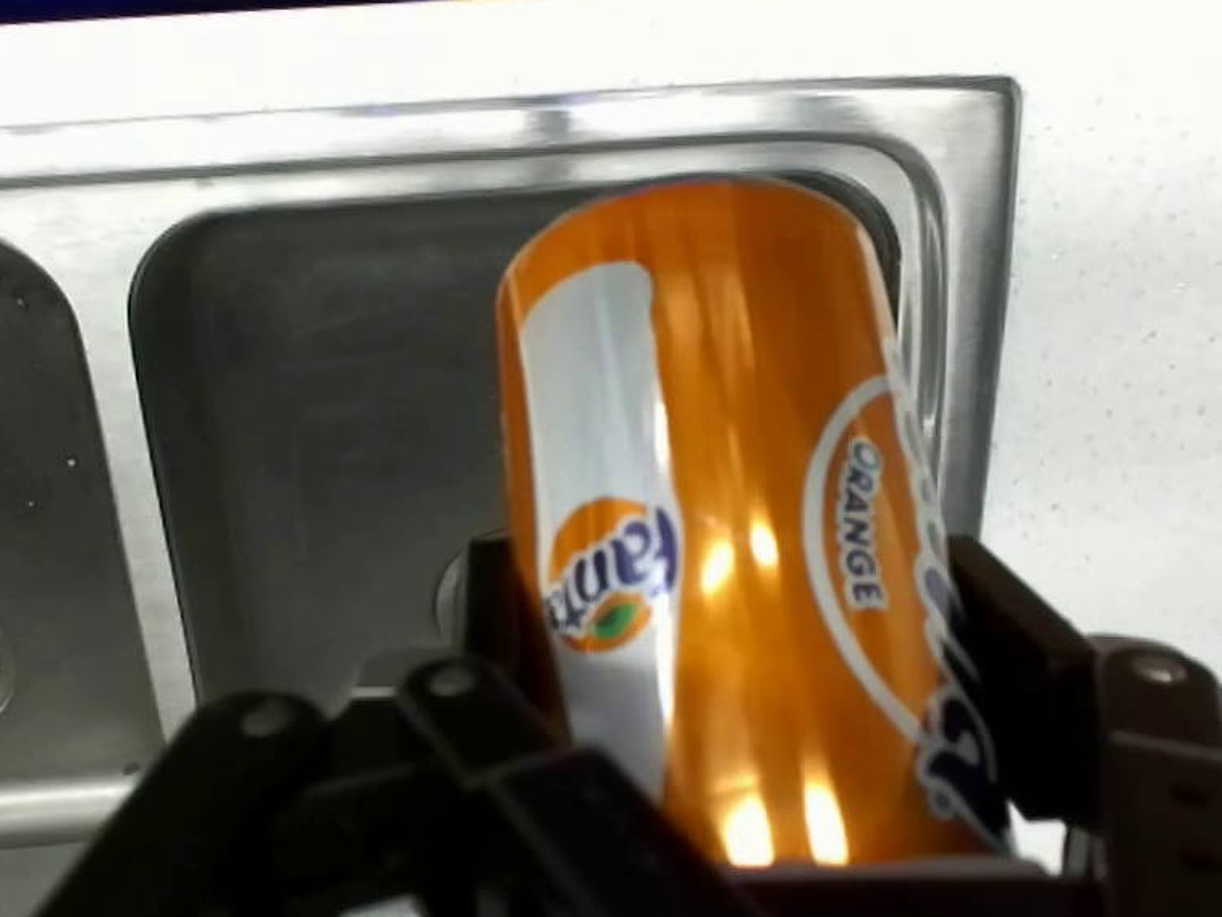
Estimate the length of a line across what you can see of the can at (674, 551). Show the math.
True size ≈ 5.2 cm
Endpoints: (525, 584), (936, 495)
Apparent size = √((936 - 525)² + (584 - 495)²) = 421 px
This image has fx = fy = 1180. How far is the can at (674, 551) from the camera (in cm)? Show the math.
Distance from the camera = focal length × true size / apparent size = 1180 × 5.2 / 421 = 14.6 cm
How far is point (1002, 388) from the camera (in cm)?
57.2
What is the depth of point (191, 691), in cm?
61.5
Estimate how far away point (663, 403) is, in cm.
14.2
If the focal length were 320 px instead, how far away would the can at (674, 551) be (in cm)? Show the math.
Distance from the camera = focal length × true size / apparent size = 320 × 5.2 / 421 = 4.0 cm
